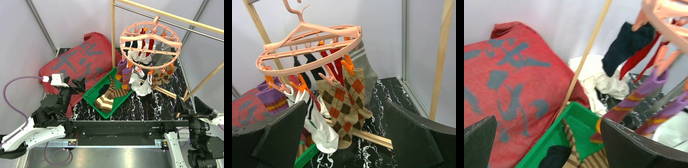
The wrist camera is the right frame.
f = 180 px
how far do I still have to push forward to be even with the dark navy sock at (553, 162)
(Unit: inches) 4.1
